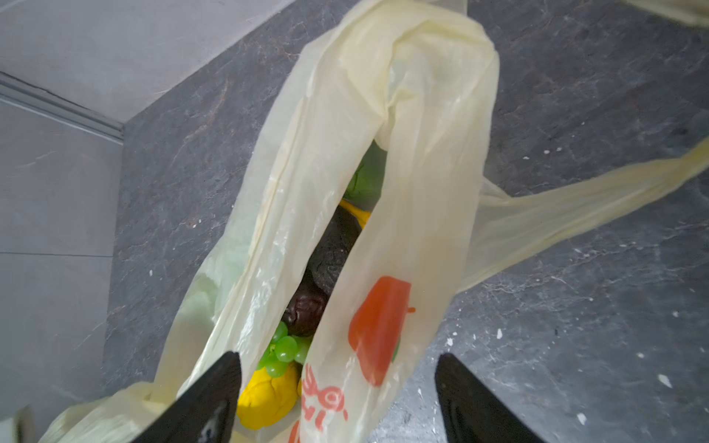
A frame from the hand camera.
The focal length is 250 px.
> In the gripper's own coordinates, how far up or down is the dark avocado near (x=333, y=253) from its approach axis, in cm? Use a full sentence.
For the arm to point straight at the dark avocado near (x=333, y=253), its up/down shift in the tool frame is 3.3 centimetres down.
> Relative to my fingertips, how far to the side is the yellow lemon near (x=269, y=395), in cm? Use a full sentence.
To line the gripper up with the yellow lemon near (x=269, y=395), it needs to move 5.8 centimetres to the left.
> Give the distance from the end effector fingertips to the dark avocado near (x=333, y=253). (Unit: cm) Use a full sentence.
Measured at the fingertips, my distance to the dark avocado near (x=333, y=253) is 12.5 centimetres.
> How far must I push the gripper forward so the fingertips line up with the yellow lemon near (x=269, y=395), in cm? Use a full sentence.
The approach-axis offset between the TCP and the yellow lemon near (x=269, y=395) is 6.6 centimetres.
